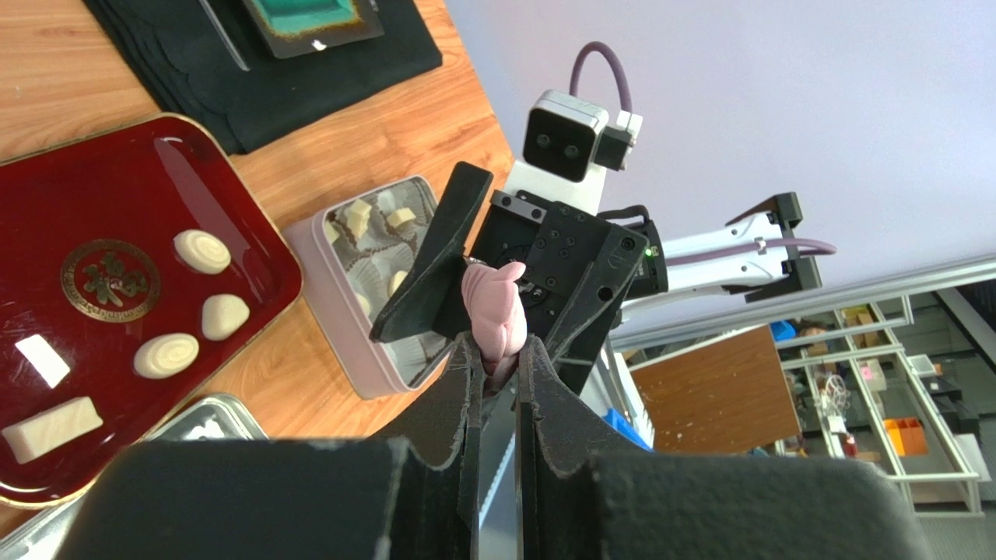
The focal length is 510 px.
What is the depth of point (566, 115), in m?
0.28
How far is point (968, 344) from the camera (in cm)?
381.4
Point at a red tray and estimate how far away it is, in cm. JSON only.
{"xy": [109, 193], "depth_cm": 33.4}
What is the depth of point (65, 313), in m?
0.30
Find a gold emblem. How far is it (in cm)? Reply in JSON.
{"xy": [112, 286], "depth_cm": 32.3}
